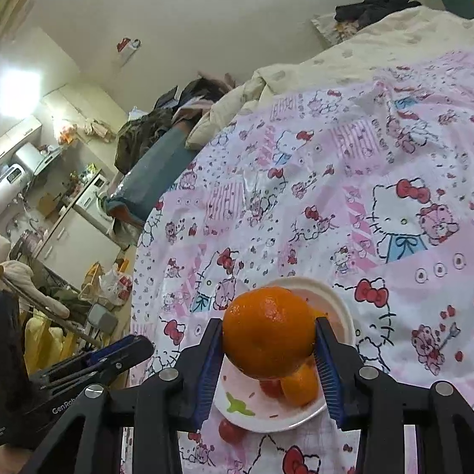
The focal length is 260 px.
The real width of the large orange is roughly 4 cm.
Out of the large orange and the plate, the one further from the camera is the plate.
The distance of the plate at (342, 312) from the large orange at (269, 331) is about 19 cm.
